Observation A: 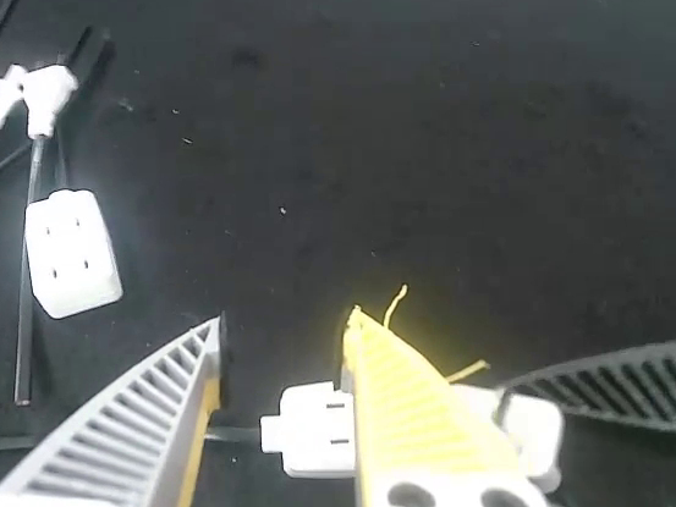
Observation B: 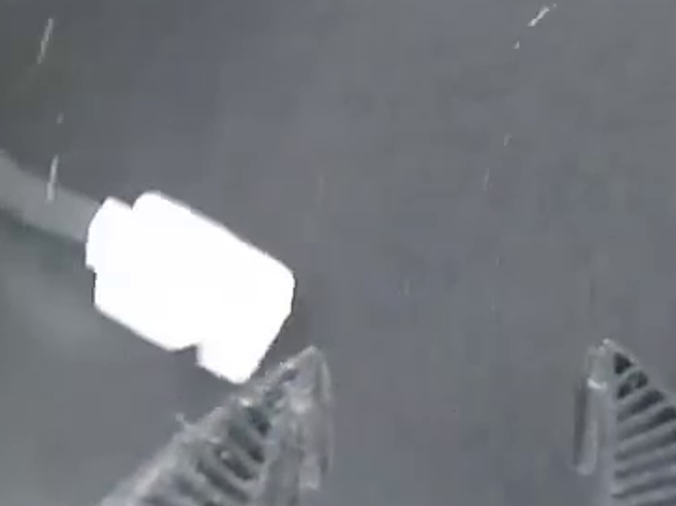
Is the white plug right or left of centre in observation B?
left
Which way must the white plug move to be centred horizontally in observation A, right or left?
right
